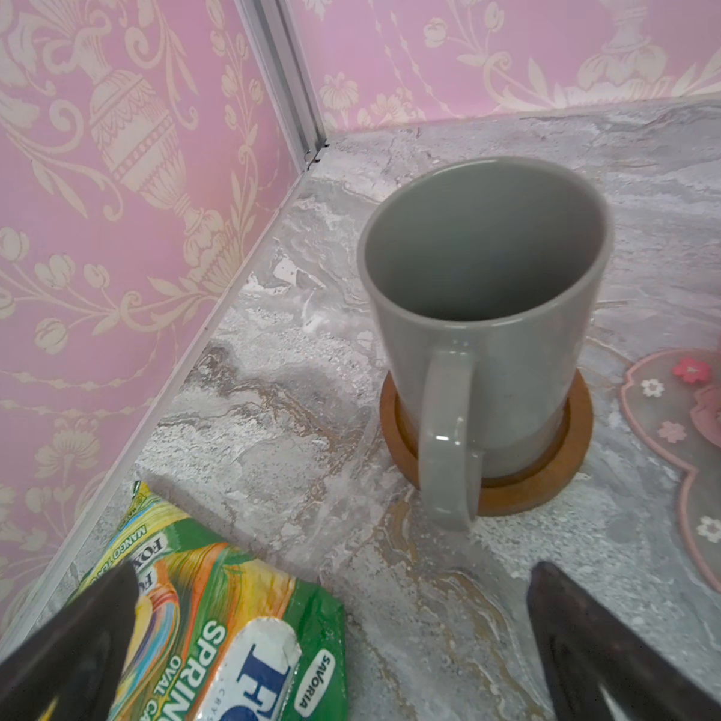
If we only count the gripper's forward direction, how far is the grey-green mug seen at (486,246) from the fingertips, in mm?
117
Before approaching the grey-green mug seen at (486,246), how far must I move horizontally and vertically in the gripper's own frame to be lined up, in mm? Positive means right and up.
[68, 47]
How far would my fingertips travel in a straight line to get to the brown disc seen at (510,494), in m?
0.128
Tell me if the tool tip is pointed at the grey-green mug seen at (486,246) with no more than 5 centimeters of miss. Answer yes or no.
No
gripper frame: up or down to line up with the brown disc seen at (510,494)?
down
